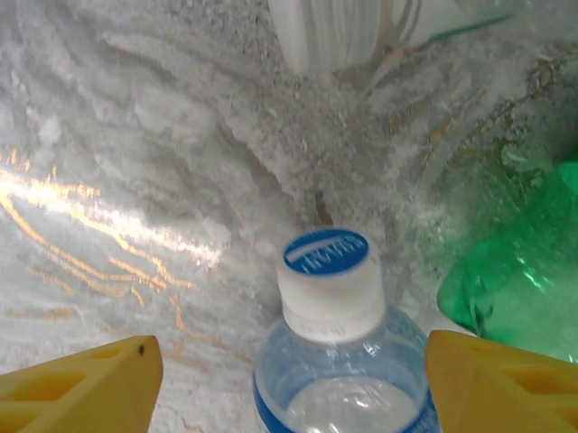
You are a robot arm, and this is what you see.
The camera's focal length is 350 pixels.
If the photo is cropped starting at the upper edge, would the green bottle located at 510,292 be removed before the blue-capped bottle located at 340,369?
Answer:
yes
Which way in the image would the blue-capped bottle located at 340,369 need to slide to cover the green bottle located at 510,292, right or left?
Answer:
right
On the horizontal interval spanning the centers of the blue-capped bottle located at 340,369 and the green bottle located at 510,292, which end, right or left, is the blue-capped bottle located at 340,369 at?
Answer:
left
